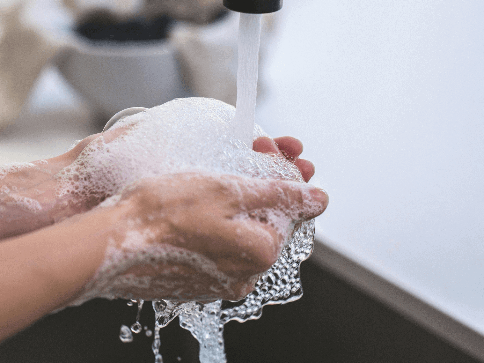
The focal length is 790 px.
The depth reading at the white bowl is 0.842m.
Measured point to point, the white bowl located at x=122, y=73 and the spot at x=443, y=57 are 0.438m apart.
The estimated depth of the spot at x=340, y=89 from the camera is 1.039m.
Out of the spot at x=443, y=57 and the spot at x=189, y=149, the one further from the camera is the spot at x=443, y=57.
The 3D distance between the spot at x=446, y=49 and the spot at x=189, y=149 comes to 0.571m.
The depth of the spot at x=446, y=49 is 1.023m.
